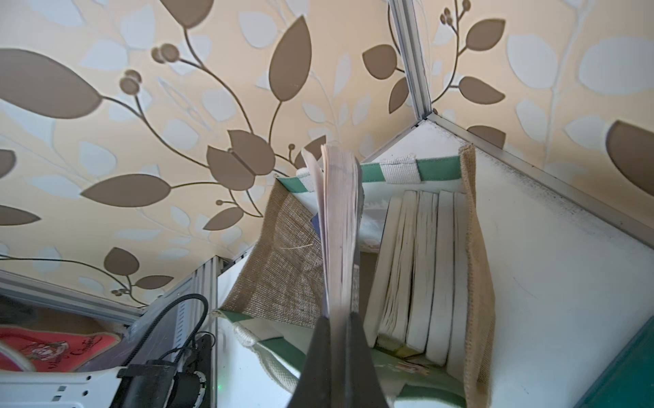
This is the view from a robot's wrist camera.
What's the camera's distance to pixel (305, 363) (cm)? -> The depth is 7.0 cm.
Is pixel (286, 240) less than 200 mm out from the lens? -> no
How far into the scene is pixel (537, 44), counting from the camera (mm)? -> 309 mm from the camera.
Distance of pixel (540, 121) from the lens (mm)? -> It's roughly 365 mm from the lens.
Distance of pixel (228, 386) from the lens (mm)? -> 458 mm, roughly.
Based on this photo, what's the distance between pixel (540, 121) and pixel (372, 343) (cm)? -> That's roughly 41.3 cm.
